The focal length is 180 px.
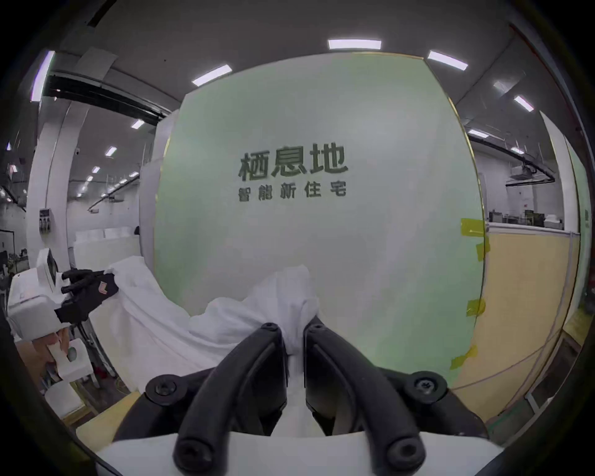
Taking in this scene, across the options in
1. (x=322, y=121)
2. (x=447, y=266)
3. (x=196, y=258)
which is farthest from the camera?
(x=196, y=258)

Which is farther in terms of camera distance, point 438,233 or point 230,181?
point 230,181

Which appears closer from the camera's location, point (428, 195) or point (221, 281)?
point (428, 195)

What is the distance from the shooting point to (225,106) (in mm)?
516

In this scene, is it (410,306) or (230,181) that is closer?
(410,306)

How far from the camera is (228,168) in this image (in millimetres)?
492

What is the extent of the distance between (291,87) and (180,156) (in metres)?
0.487

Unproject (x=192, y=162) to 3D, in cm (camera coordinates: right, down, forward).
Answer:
(-38.2, -27.5, 52.9)

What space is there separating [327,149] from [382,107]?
9.37 inches

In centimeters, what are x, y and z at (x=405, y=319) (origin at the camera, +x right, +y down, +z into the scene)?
(27.5, 20.7, 36.3)

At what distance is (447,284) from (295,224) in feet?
1.439

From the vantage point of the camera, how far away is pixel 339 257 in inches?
16.20

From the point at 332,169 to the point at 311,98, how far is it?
273mm

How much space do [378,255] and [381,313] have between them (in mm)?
145

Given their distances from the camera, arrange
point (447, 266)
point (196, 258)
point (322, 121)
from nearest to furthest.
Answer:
point (447, 266) < point (322, 121) < point (196, 258)

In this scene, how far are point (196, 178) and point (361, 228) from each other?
0.543m

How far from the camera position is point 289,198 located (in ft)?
1.462

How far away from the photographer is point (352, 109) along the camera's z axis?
416mm

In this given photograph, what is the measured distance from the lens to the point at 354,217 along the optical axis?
408mm

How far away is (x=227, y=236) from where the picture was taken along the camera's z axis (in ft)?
1.575

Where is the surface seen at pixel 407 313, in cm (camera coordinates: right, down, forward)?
(27.8, 18.9, 36.3)

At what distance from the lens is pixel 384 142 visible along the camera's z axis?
0.395m

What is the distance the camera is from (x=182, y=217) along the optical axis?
52.4cm
